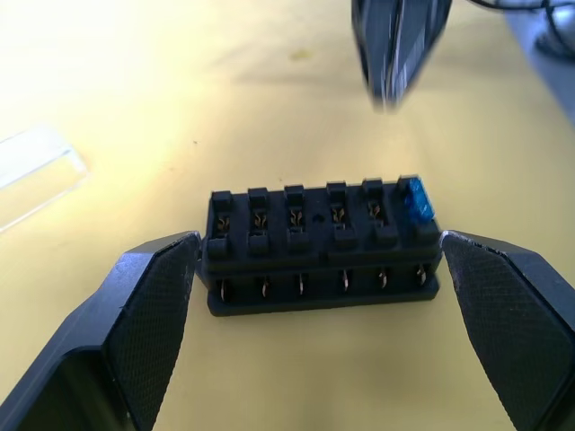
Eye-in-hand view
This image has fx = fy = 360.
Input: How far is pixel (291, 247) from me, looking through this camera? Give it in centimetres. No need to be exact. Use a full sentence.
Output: Seen from the camera, pixel (291, 247) lies at a depth of 13 cm.
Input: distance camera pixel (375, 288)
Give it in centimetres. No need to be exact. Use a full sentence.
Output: Relative to the camera, pixel (375, 288) sits at a depth of 14 cm.
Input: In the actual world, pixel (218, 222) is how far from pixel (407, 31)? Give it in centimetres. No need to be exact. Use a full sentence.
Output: Pixel (218, 222) and pixel (407, 31) sit about 10 cm from each other.
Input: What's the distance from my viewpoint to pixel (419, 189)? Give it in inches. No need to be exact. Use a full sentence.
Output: Along the camera's viewing axis, pixel (419, 189) is 5 in out.
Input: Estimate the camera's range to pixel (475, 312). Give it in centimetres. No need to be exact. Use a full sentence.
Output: From the viewpoint of this photo, pixel (475, 312) is 9 cm away.
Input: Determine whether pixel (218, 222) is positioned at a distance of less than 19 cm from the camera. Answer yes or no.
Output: yes
